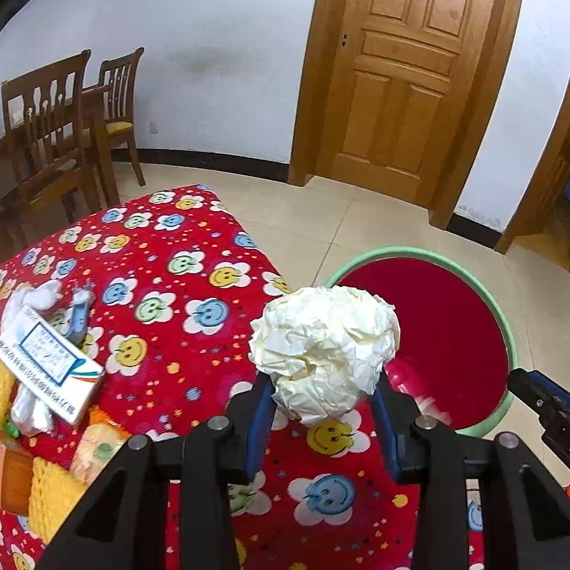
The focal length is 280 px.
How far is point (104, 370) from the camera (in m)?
0.144
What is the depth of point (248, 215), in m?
1.323
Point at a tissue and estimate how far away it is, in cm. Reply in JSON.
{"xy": [323, 345], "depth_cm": 9.9}
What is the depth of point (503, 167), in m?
1.152
